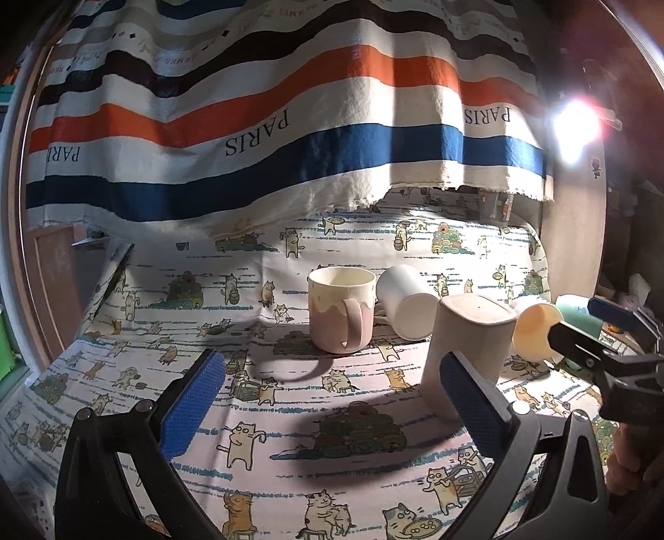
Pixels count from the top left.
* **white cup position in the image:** <406, 301>
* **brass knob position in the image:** Brass knob not visible.
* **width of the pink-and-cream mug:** 0.08 m.
